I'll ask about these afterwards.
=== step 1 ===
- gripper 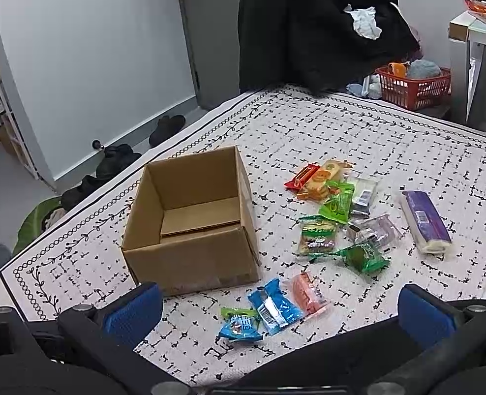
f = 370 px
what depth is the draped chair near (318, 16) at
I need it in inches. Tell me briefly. Looks like 31.9 inches.
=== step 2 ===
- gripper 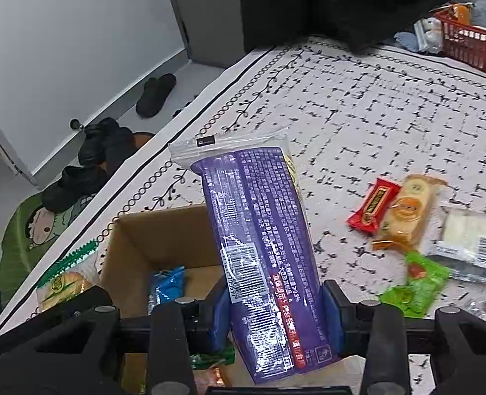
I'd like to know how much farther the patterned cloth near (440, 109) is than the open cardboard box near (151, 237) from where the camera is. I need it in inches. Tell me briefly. Roughly 3.8 inches farther from the camera.
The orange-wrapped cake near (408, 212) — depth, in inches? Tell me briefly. About 13.4 inches.
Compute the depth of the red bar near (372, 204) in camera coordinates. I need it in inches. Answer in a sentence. It's 14.5 inches away.
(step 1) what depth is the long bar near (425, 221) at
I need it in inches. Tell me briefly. 18.2 inches.
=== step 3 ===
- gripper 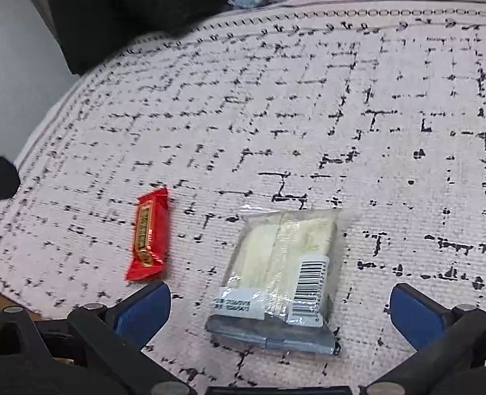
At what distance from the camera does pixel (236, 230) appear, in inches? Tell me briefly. Depth: 9.2 inches.
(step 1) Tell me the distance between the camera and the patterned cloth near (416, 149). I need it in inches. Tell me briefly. Maybe 25.2 inches.
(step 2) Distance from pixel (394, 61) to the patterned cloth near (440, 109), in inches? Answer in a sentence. It's about 5.4 inches.
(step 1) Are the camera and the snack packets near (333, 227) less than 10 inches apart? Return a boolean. false
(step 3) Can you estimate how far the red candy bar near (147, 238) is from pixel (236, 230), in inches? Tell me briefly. Looks like 2.4 inches.
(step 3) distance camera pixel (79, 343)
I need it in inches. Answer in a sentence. I'd say 3.1 inches.
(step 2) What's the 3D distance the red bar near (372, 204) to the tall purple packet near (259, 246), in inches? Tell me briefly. About 10.7 inches, straight-line.
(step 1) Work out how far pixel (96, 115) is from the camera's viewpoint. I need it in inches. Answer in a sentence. That's 63.1 inches.
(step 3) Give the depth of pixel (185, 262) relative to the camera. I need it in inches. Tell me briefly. Looks like 9.4 inches.
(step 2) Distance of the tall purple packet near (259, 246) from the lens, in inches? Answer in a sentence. I'd say 5.1 inches.
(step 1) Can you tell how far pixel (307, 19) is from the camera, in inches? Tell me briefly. Depth: 31.8 inches.
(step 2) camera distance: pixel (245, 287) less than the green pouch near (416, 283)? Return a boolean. true
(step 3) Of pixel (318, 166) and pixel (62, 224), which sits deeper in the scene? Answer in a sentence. Pixel (62, 224) is further.
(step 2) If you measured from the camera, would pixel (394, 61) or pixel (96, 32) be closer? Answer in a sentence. Pixel (394, 61) is closest.
